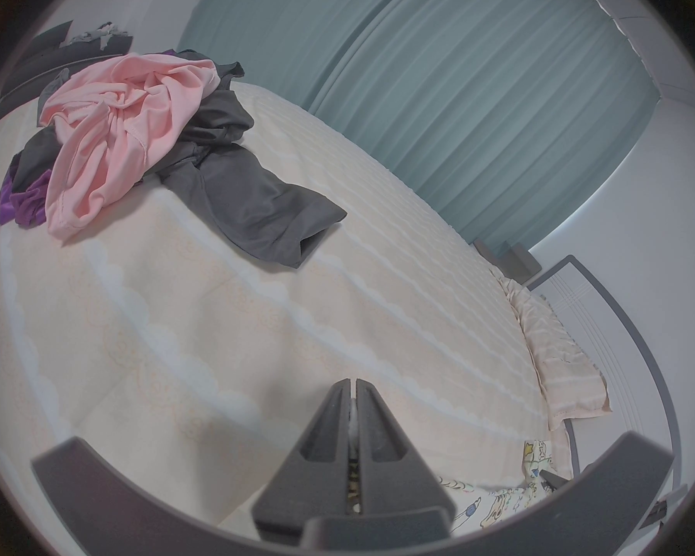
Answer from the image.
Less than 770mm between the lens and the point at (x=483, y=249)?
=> No
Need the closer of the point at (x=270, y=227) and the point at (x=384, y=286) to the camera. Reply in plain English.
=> Looking at the point at (x=270, y=227) and the point at (x=384, y=286), the camera sits closer to the point at (x=270, y=227).
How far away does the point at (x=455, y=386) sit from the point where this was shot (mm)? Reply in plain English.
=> From the viewpoint of this photo, the point at (x=455, y=386) is 194mm away.
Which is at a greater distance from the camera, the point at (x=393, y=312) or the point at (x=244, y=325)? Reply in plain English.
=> Looking at the point at (x=393, y=312) and the point at (x=244, y=325), the one further back is the point at (x=393, y=312).
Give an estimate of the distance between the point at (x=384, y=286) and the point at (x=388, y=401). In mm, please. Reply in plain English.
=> The point at (x=384, y=286) and the point at (x=388, y=401) sit about 130mm from each other.
